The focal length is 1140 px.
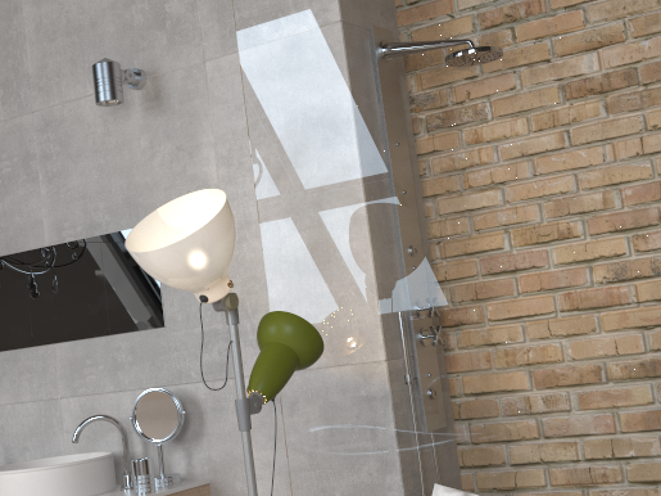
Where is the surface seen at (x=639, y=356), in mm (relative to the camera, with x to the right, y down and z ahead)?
(708, 247, 2618)

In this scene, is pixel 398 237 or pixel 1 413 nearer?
pixel 398 237

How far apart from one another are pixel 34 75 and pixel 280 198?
1808mm

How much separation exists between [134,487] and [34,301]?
1.02 m

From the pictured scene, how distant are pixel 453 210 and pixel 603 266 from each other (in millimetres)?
408

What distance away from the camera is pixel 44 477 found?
3867 millimetres

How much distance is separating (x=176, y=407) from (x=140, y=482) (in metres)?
0.31

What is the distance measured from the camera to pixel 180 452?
4104 mm

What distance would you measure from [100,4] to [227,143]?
0.83m

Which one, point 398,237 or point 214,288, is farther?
point 398,237

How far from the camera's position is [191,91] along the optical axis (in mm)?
4091

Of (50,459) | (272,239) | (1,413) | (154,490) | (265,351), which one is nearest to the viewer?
(265,351)

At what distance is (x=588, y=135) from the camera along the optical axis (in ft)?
8.79

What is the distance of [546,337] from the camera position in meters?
2.73

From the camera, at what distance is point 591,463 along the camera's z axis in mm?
2676

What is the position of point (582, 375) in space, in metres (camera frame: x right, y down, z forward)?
(0.59, 0.30, 2.69)

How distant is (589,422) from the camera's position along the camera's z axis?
2678mm

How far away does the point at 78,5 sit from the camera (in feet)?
14.4

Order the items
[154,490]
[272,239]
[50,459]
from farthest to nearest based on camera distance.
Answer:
[50,459]
[154,490]
[272,239]

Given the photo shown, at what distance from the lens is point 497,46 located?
2.80 meters

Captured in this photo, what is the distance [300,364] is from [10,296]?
2037 millimetres

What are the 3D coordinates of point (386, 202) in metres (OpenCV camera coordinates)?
(0.15, -0.12, 2.96)

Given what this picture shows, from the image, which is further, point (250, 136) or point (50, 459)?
point (50, 459)
